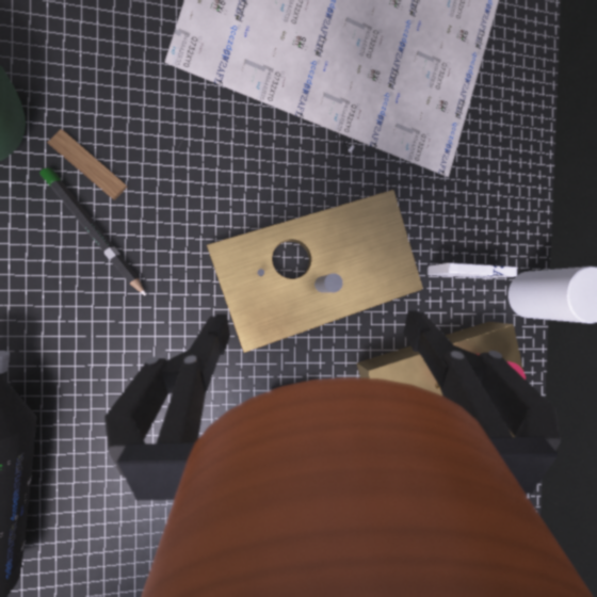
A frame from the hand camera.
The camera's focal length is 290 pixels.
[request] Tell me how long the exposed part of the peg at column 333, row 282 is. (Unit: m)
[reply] ~0.038 metres
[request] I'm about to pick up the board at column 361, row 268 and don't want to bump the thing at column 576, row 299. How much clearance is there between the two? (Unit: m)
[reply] ~0.111 metres
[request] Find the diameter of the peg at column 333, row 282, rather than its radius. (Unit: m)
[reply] ~0.016 metres
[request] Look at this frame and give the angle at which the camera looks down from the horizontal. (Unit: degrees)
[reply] ~81°
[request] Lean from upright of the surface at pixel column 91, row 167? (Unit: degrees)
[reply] ~90°
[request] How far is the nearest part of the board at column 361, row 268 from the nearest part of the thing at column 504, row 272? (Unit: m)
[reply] ~0.017 metres
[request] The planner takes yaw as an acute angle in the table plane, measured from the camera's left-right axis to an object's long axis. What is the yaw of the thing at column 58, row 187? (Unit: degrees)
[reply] ~53°
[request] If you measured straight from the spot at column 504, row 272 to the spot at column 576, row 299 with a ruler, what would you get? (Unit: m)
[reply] ~0.060 metres
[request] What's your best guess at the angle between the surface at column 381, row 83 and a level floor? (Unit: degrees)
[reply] ~0°
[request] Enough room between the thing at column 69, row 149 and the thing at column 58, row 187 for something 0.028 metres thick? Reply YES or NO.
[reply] NO
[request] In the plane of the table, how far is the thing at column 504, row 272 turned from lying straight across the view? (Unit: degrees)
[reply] ~2°
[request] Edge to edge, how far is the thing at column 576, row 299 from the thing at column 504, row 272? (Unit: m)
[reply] ~0.028 metres
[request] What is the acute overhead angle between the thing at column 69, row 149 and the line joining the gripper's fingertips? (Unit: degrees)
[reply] ~43°
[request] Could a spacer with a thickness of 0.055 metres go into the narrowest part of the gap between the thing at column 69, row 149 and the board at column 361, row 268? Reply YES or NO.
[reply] YES
